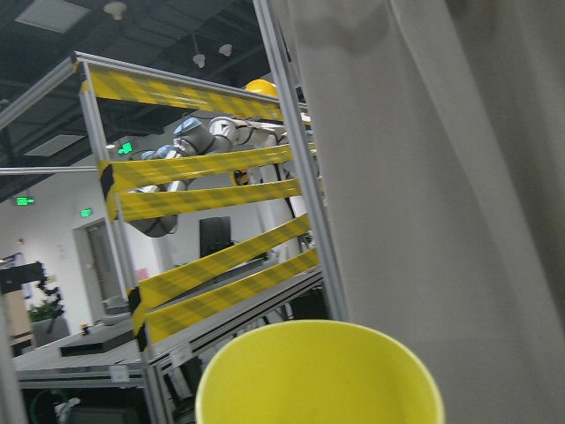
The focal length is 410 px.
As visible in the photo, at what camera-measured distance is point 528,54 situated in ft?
2.057

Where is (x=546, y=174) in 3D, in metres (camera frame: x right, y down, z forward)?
(0.406, -0.060, 0.629)

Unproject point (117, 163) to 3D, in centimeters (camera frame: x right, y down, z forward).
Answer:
(-51.4, -15.6, 127.9)

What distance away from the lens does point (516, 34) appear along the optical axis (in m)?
0.637

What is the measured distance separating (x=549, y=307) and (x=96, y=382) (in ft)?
4.226

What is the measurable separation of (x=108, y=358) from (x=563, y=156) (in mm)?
1384

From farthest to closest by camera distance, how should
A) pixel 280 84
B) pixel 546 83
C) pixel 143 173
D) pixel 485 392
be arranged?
pixel 143 173 > pixel 280 84 > pixel 485 392 > pixel 546 83

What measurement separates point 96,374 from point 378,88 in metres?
1.210

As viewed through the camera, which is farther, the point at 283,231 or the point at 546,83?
the point at 283,231

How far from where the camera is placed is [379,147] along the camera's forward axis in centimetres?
77.7

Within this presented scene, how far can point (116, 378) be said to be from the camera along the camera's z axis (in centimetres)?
125.9

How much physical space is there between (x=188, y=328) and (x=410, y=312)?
2.967 ft

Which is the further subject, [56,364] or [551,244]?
[56,364]

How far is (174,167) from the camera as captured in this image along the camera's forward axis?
4.866ft

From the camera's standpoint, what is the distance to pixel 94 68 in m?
1.215

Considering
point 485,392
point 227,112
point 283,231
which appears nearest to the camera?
point 485,392

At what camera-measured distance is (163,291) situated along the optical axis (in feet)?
4.319

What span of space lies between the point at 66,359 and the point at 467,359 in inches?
57.33

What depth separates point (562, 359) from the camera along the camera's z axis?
0.606m

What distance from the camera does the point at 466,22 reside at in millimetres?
681

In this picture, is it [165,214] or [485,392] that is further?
[165,214]

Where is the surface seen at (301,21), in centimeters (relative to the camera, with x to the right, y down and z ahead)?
(3.8, -38.7, 82.6)

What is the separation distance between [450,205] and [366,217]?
153 millimetres
